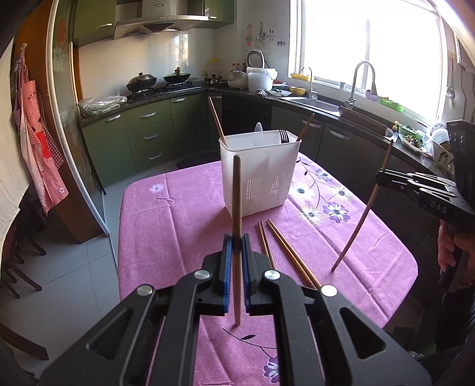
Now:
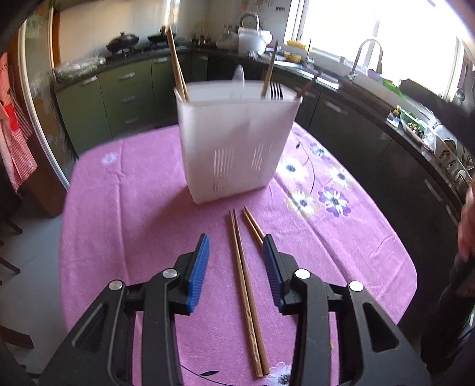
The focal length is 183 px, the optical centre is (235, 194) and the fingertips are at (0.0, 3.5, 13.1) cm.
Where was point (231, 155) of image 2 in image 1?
[257, 184]
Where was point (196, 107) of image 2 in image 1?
[233, 152]
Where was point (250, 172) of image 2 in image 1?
[270, 195]
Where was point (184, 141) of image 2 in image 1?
[227, 174]
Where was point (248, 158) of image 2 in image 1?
[269, 185]
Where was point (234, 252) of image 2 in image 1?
[263, 249]
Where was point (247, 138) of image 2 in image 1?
[268, 171]
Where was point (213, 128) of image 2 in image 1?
[245, 166]
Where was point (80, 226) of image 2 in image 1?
[138, 236]
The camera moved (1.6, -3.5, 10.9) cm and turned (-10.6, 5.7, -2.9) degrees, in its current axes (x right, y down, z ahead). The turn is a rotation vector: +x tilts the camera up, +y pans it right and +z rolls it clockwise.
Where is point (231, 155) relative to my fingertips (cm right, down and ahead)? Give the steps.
Same point in image 1: (257, 184)
Lens distortion: small
Corrected for the turn = (257, 184) rotated by (10.6, -5.7, 2.9) degrees = (240, 150)
Parallax in x = 240 - 231 = 9 px, too small to triangulate
Estimated depth ≈ 21.7 cm
Right of the camera ≈ -0.5 cm
Down from the camera ≈ -4.8 cm
Offset = (right, down, depth) - fingertips = (-0.5, -4.8, 21.7) - (0.0, 3.5, 13.1) = (-0.5, -8.3, 8.6) cm
Would closing now pinch that exact spot? no
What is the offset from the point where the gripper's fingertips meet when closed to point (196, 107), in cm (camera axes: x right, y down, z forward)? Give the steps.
Same point in image 1: (233, 152)
Lens distortion: too large to triangulate
Estimated depth ≈ 14.9 cm
Right of the camera ≈ -3.5 cm
Down from the camera ≈ -7.9 cm
Offset = (right, down, depth) - fingertips = (-3.5, -7.9, 14.9) - (0.0, 3.5, 13.1) = (-3.5, -11.4, 1.8) cm
Would closing now pinch that exact spot? no
